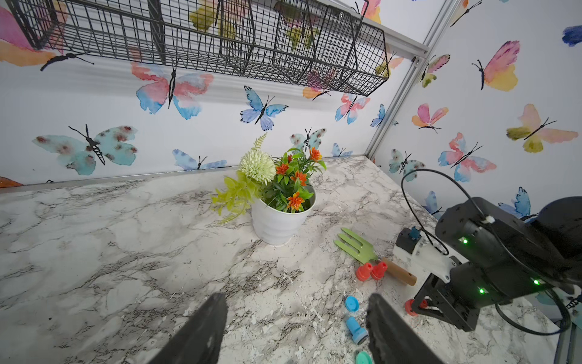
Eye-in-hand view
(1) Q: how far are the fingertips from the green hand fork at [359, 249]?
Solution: 43.6 cm
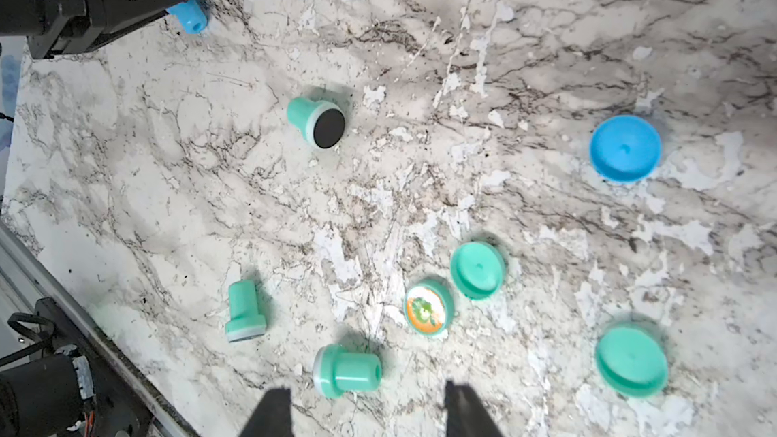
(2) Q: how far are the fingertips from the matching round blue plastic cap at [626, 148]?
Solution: 16.0 cm
